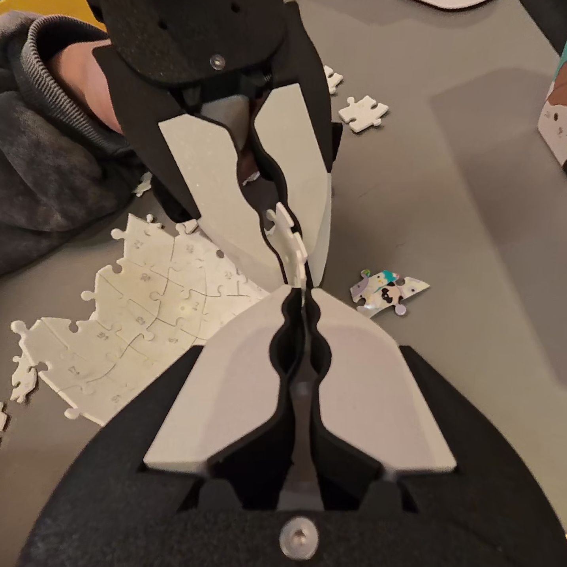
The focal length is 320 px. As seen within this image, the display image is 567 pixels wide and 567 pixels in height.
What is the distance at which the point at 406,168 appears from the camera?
216mm

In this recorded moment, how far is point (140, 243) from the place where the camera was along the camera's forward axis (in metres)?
0.199

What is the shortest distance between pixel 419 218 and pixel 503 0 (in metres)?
0.194

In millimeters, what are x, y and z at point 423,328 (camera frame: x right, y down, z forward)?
(76, 25, 164)

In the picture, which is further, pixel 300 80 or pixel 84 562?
pixel 300 80

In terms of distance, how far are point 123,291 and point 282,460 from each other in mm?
155

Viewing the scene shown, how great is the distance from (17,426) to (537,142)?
0.404 metres

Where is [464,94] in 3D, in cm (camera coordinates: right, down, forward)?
(12.5, -12.7, 22.5)

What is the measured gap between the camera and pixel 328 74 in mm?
287

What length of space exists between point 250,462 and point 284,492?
0.113 metres

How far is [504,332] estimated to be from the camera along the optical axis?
5.86 inches

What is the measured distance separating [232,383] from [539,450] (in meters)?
0.138

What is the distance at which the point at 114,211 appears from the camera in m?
0.319

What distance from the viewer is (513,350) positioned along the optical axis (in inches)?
5.66

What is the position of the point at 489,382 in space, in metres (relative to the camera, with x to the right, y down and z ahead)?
(0.099, 0.048, 0.141)

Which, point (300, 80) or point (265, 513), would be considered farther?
point (300, 80)

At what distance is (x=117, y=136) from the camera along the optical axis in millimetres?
258

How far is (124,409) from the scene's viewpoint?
74 millimetres

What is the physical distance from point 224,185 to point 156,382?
95 millimetres

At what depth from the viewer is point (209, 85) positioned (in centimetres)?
15.0
